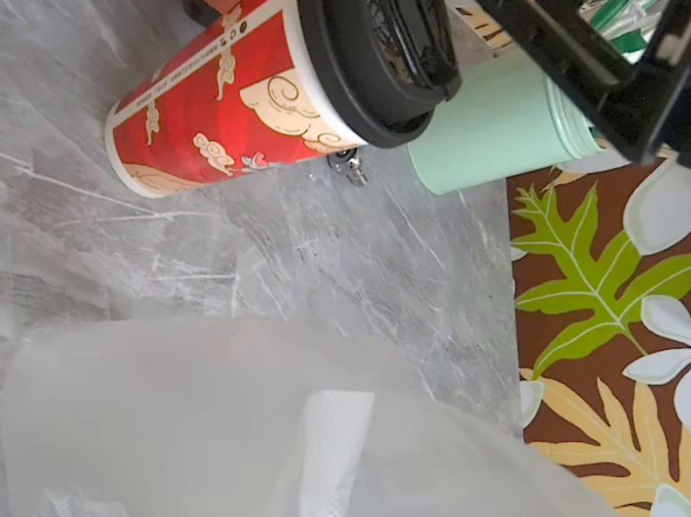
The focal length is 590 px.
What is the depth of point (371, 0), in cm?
21.4
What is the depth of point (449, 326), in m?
0.61
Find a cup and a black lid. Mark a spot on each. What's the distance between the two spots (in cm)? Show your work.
Cup: pixel (323, 69), depth ≈ 21.7 cm
Black lid: pixel (370, 0), depth ≈ 21.4 cm
Offset across the image ≈ 2.8 cm
Depth offset = 21.7 - 21.4 = 0.3 cm
Distance = sqrt(offset across the image^2 + depth offset^2) = sqrt(2.8^2 + 0.3^2) = 2.8 cm
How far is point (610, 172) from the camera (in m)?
0.73
